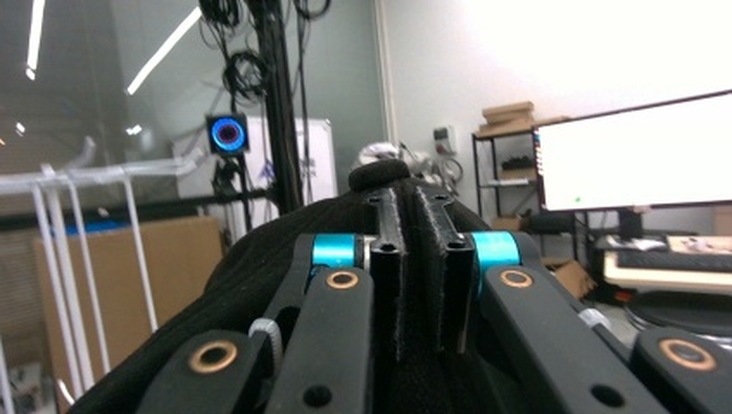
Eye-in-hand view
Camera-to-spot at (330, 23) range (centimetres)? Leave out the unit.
342
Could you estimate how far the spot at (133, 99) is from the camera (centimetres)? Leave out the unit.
246
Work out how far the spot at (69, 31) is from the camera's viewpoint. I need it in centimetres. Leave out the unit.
226
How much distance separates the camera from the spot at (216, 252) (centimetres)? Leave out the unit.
201
